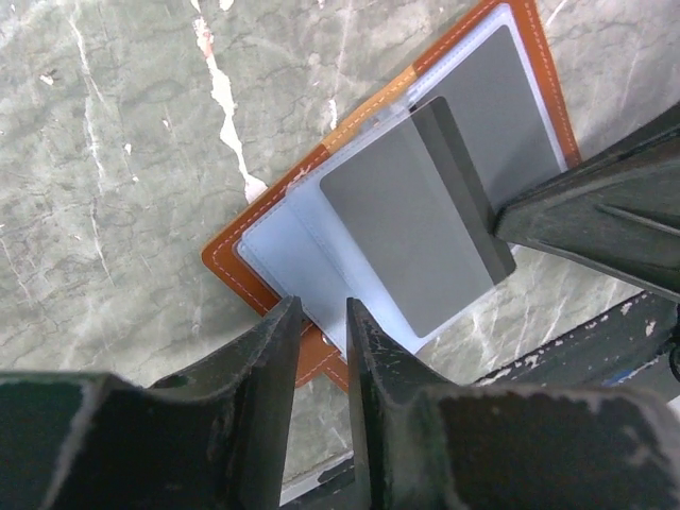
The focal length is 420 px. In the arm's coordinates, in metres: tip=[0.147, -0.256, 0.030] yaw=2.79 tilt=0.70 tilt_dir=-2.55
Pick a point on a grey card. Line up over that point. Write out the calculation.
Grey card: pixel (421, 234)
Where the gripper would land: (326, 295)
Gap right in the image ≈ 0.043 m
Gap up in the image ≈ 0.020 m
Image right, in the arm's axes = (cos(yaw), sin(yaw)) = (cos(2.79), sin(2.79)) = (-0.939, 0.344)
Image up, in the arm's axes = (-sin(yaw), cos(yaw)) = (-0.344, -0.939)
Move = gap right × image right + gap up × image up = 0.043 × (-0.939, 0.344) + 0.020 × (-0.344, -0.939) = (-0.047, -0.004) m
Target = tip + move = (0.147, -0.256) + (-0.047, -0.004) = (0.100, -0.260) m
Length of the move = √((-0.047)² + (-0.004)²) = 0.047 m
Lined up before the move (within 0.02 m)? 0.047 ≥ 0.02, so no
